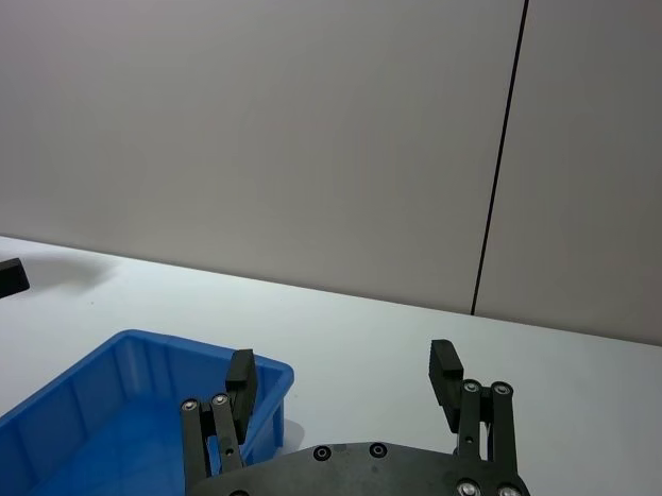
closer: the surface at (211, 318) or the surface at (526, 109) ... the surface at (526, 109)
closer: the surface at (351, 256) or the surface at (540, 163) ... the surface at (540, 163)
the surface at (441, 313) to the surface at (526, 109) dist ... 26.7 cm
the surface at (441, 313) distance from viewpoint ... 55.4 cm
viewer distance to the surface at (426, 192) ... 52.1 cm
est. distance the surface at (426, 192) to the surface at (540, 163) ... 13.1 cm
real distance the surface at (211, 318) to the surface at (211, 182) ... 19.5 cm
